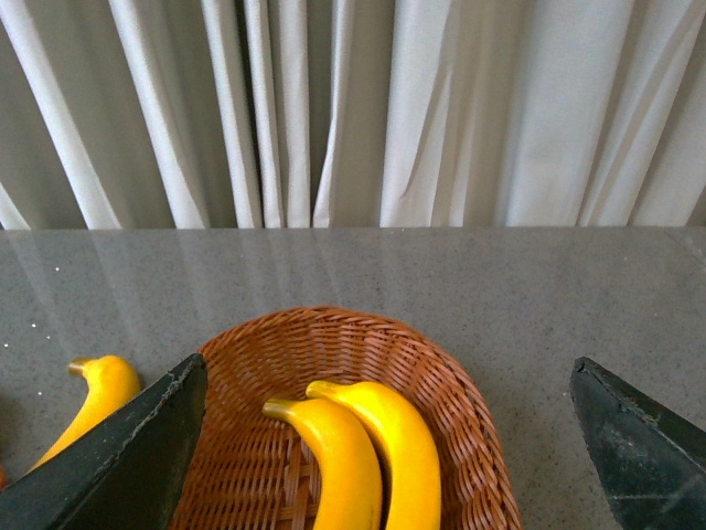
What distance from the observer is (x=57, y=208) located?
2.250 ft

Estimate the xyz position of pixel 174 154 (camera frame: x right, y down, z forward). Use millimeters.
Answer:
(-246, -160, 603)

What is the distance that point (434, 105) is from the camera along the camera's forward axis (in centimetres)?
52.6

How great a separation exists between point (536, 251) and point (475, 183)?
125mm

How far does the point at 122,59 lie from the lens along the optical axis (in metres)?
0.569

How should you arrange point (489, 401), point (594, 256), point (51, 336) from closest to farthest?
point (489, 401) → point (51, 336) → point (594, 256)

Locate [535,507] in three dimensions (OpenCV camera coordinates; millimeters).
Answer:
(127, 165, 304)

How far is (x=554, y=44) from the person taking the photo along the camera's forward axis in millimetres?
500

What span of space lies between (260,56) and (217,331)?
32.7 centimetres

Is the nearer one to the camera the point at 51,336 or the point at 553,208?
the point at 51,336

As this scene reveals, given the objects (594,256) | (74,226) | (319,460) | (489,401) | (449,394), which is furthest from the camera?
(74,226)

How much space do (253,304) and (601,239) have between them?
48.8 centimetres

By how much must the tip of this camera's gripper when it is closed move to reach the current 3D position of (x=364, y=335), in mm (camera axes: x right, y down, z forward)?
(2, 33, 278)

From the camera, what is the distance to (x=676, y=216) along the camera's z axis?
627 mm

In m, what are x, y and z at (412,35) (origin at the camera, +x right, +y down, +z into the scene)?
(0.065, -0.258, 0.481)

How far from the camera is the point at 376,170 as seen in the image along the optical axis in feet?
2.035

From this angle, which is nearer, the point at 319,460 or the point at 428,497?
the point at 428,497

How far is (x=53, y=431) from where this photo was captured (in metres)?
0.368

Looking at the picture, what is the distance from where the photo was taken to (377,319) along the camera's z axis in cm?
37.7

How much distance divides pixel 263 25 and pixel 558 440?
0.521 metres

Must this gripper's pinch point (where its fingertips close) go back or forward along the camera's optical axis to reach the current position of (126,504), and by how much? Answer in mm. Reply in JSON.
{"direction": "back", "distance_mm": 31}

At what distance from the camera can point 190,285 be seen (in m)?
0.546

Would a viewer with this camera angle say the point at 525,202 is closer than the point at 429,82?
No

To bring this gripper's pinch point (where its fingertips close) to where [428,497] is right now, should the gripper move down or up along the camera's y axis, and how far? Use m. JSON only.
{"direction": "down", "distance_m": 0.112}

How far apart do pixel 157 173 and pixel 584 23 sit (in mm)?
592

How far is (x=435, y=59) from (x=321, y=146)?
0.619 ft

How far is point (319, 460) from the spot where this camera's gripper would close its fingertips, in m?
0.222
